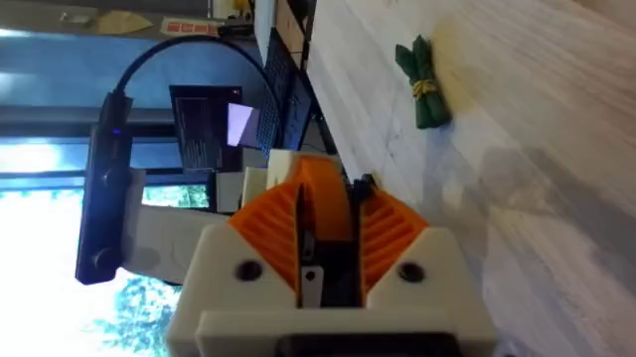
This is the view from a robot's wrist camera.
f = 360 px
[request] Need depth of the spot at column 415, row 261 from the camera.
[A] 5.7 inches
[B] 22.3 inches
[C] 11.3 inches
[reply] A
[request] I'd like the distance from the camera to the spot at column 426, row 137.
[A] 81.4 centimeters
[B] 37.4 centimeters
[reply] B
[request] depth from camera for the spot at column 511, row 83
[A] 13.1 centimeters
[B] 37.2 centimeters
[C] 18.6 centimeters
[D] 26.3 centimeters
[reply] D
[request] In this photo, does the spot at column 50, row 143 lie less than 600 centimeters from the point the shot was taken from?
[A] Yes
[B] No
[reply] A
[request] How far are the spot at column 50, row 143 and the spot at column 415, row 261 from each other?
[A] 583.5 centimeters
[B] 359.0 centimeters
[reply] B
